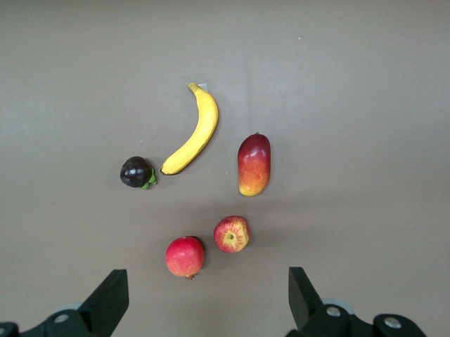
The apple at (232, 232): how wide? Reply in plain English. The breadth of the apple at (232, 232) is about 6.9 centimeters.
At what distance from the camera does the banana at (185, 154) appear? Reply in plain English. Along the camera's viewing axis, the banana at (185, 154) is 53.4 centimeters out.
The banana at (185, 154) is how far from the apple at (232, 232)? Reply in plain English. The distance of the apple at (232, 232) from the banana at (185, 154) is about 17.4 centimeters.
